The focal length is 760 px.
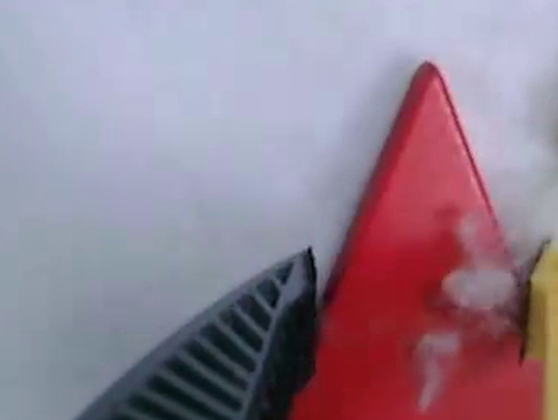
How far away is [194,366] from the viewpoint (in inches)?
3.78

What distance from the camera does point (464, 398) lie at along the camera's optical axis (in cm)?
12.3

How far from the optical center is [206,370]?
0.096 m

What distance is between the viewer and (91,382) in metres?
0.142

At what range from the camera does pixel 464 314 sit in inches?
4.60

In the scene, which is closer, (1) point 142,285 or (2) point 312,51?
(2) point 312,51

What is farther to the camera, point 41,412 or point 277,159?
point 41,412

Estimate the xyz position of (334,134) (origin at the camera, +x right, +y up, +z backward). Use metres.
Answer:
(0.008, 0.012, -0.116)

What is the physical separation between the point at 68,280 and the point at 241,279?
1.17 inches

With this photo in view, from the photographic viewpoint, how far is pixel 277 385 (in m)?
0.102

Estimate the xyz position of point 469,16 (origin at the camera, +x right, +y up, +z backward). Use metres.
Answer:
(0.027, 0.028, -0.106)

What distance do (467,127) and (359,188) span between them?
19 mm

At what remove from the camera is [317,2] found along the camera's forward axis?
4.29 inches

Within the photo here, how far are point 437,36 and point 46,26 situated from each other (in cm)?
5.9

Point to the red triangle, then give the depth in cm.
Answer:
(412,316), 11.9 cm

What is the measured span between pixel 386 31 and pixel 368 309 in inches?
1.70

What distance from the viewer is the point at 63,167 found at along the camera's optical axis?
5.00 inches
